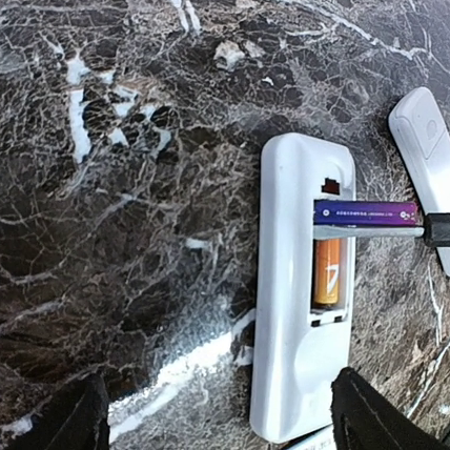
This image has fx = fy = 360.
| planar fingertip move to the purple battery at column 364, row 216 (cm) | 6 to the right, 3 up |
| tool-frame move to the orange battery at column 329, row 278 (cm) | 5 to the right, 0 up, 5 forward |
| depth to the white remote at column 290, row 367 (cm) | 13 |
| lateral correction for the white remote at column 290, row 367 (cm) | 3 to the right |
